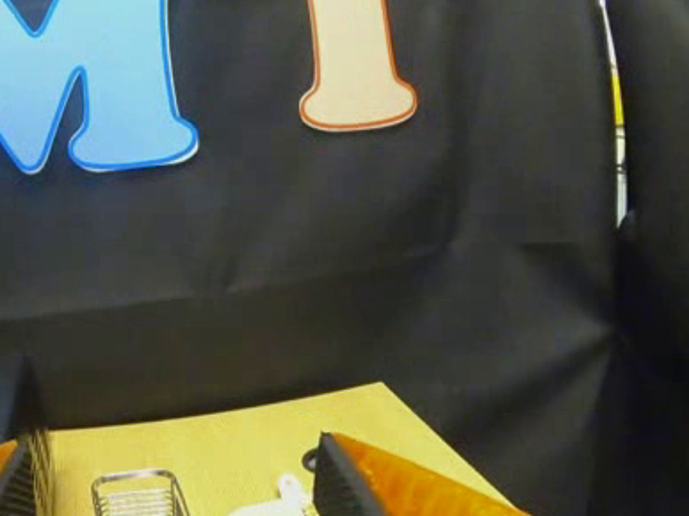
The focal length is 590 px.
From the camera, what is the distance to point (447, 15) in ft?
2.112

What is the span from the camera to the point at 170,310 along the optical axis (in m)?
0.595

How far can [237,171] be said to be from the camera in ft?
1.924

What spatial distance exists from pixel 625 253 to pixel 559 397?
24.5cm

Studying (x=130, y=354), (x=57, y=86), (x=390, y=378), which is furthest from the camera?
(x=390, y=378)

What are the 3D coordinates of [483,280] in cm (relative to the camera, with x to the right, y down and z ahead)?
(18.5, 3.5, 73.8)

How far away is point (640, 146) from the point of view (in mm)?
675

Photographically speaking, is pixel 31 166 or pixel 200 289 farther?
pixel 200 289

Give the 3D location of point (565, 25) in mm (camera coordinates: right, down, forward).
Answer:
(319, -327, 666)

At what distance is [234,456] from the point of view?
577 millimetres

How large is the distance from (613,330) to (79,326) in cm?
72.0

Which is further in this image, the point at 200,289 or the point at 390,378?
the point at 390,378

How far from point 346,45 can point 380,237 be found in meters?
0.253

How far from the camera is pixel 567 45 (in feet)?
2.209

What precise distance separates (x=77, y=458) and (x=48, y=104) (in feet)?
1.417

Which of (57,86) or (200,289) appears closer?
(57,86)

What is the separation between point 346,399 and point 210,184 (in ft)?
1.141

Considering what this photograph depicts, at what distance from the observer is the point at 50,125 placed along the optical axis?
0.487 m

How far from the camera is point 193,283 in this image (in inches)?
23.53

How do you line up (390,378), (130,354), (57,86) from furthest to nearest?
(390,378) → (130,354) → (57,86)

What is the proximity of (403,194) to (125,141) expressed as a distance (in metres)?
0.329

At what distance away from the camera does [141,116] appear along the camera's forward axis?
0.525 meters

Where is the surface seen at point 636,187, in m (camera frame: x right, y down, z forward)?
(0.404, -0.092, 0.696)
